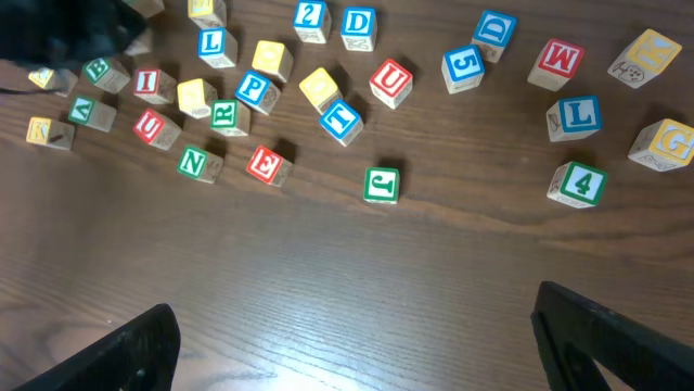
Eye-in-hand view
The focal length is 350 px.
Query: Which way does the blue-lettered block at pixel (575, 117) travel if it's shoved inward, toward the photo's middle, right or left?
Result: left
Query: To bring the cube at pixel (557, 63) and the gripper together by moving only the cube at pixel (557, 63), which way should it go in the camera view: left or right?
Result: left
